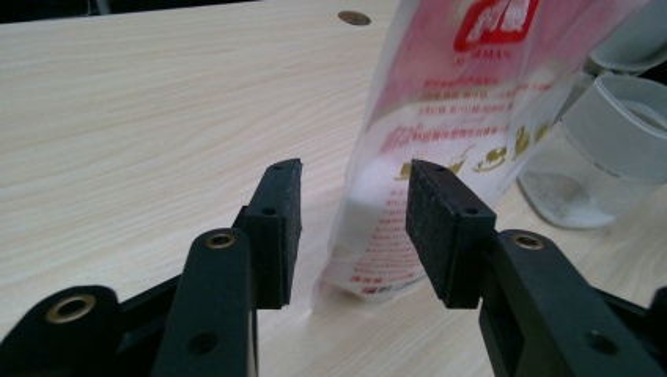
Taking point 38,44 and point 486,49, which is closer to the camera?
point 486,49

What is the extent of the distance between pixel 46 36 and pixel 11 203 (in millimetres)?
219

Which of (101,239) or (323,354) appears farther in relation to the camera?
(101,239)

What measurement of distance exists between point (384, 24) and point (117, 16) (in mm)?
347

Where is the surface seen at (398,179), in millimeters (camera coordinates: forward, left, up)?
(124, -24, 3)

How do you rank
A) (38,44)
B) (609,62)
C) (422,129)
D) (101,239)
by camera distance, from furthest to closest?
(38,44), (609,62), (101,239), (422,129)

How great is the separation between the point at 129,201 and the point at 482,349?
0.251 meters

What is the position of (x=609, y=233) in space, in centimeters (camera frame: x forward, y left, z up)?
(29.6, -24.1, -3.9)

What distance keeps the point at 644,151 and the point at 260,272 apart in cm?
27.0

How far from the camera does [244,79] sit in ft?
1.151

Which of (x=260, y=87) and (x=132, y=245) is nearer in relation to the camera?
(x=132, y=245)

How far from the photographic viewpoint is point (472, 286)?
0.081 meters

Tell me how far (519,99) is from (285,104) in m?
0.242

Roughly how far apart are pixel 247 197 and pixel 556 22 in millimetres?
207

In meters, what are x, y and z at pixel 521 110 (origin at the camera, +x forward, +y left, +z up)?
(0.135, -0.075, 0.031)

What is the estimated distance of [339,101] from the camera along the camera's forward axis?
0.355 m

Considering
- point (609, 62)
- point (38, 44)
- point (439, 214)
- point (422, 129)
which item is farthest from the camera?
point (38, 44)

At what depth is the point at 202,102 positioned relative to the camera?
0.316m

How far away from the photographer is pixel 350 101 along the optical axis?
14.10 inches

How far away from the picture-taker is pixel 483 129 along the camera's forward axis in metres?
0.124

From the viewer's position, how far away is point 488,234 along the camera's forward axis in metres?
0.078

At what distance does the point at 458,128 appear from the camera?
115 mm

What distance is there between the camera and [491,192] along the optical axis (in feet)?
0.527
